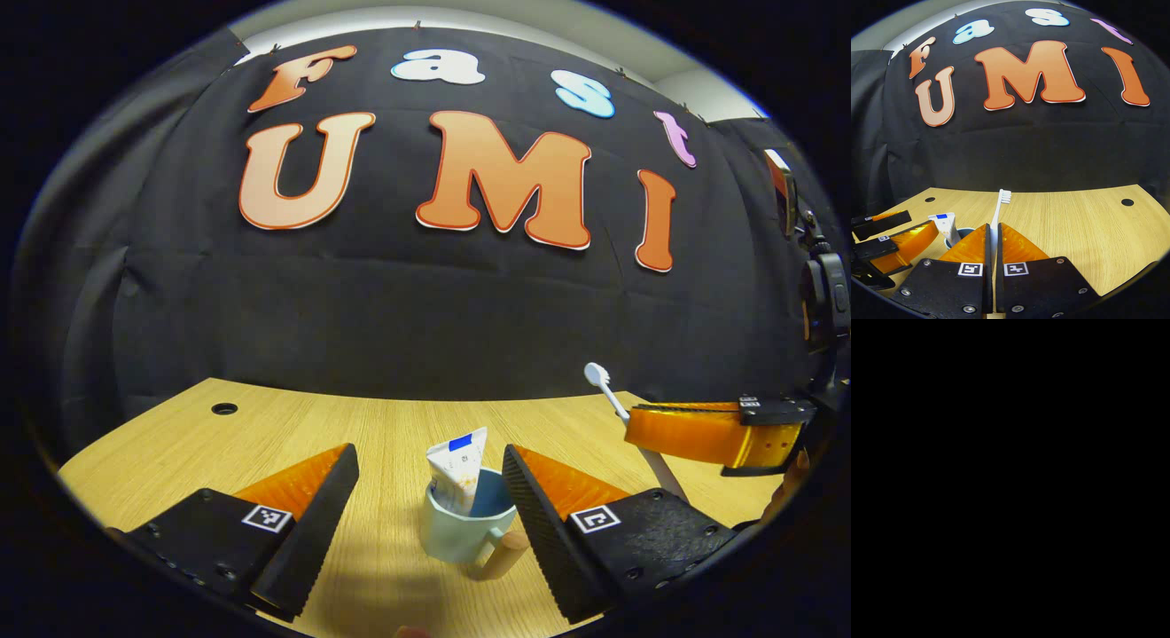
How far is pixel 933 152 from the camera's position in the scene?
0.666 m

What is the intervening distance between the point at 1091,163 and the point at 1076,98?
0.244m

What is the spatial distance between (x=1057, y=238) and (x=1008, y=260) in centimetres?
27.0

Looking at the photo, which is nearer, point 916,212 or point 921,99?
point 916,212

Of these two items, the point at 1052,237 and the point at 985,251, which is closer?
the point at 985,251

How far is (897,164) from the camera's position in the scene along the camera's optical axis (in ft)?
2.236

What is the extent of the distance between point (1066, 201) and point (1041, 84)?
1.458 ft

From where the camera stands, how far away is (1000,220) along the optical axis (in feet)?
1.279

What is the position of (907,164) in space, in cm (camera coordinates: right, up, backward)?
(-61.7, -3.0, -68.8)

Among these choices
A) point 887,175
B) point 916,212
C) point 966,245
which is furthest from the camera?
point 887,175

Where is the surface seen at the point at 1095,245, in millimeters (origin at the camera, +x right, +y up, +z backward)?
(202, -211, -218)

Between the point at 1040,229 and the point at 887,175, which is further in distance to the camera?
the point at 887,175

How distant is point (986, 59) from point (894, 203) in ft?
3.582

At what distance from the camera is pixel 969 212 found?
454 mm

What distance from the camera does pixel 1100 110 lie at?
0.356 metres

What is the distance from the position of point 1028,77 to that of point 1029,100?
0.302ft

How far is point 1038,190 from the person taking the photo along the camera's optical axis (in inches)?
21.37

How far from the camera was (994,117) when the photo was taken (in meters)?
0.493

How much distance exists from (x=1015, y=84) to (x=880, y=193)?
3.290ft

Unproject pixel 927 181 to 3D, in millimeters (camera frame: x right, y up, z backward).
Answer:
(-499, -151, -750)

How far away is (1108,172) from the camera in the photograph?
42.5 centimetres

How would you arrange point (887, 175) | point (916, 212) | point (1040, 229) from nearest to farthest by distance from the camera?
point (1040, 229) < point (916, 212) < point (887, 175)

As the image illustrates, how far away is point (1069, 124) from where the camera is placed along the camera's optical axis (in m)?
0.417
